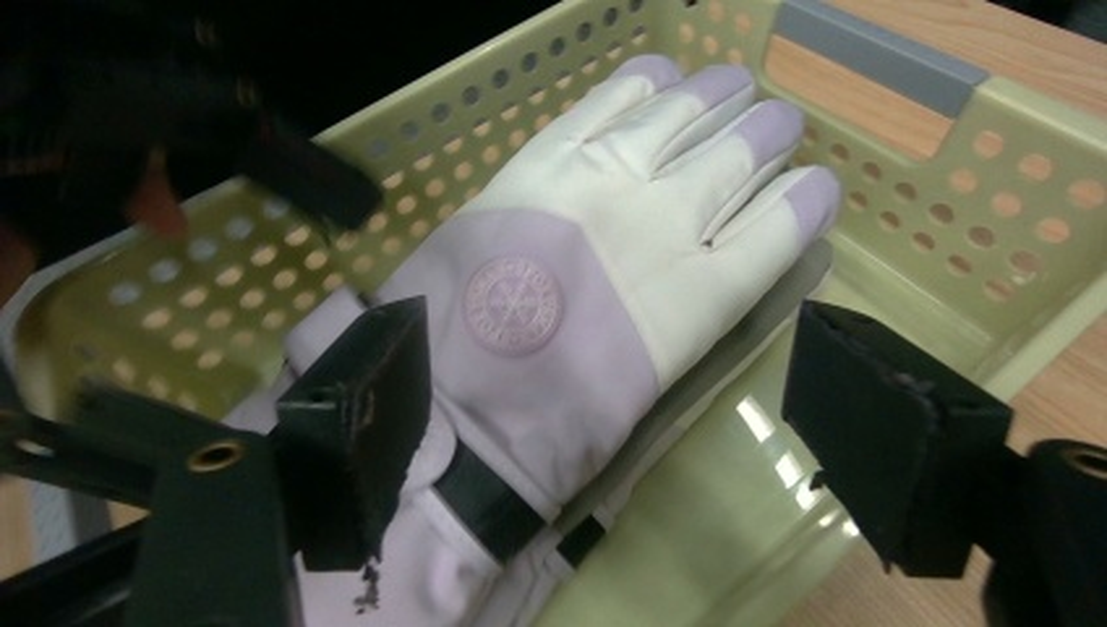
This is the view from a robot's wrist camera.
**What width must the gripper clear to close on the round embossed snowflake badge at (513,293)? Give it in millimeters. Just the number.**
28

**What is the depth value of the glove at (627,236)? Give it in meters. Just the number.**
0.174

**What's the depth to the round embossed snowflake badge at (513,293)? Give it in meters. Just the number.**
0.167

